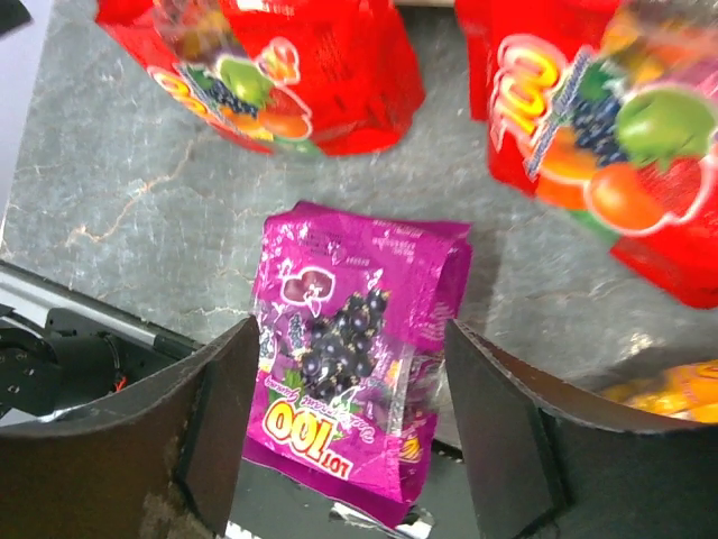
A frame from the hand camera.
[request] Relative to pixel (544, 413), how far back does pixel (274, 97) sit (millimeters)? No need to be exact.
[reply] 191 mm
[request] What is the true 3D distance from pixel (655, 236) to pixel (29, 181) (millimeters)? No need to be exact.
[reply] 609 mm
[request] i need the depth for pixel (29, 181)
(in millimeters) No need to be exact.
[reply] 505 mm
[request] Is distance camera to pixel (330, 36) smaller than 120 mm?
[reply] no
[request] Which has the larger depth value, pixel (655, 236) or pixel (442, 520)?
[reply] pixel (442, 520)
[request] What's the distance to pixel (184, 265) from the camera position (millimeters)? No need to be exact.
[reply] 392 mm
